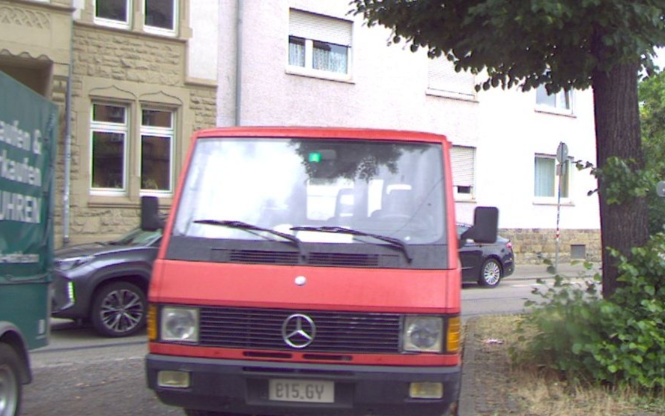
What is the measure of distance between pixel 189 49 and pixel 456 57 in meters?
11.2

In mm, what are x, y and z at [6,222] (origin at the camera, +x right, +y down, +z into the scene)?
(-2180, 97, 5079)

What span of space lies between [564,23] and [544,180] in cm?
1987

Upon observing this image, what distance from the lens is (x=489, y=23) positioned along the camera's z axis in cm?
540

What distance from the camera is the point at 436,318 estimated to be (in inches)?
157

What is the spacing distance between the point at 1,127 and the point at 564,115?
21.9m

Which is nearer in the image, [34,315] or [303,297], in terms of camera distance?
[303,297]

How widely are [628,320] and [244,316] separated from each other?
3.19m

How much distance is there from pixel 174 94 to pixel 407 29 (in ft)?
36.9

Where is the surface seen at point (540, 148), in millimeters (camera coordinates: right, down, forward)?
(6867, -1885, 24001)

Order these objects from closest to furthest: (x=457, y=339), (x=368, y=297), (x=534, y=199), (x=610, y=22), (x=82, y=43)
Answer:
(x=368, y=297)
(x=610, y=22)
(x=457, y=339)
(x=82, y=43)
(x=534, y=199)

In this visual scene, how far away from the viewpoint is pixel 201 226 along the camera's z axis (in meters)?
4.15

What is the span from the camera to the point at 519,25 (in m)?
5.61

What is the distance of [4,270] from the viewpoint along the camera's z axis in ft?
16.5

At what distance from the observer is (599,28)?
6.10 meters

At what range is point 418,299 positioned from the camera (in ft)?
12.8

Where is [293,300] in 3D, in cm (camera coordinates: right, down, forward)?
(-20, 48, 396)

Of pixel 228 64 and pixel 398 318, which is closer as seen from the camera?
pixel 398 318

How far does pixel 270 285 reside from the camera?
3.95 meters

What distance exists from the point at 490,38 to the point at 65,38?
11341 mm

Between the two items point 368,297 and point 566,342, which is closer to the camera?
point 368,297

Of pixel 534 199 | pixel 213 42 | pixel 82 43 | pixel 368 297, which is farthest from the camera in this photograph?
pixel 534 199

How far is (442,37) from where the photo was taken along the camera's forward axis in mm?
6904
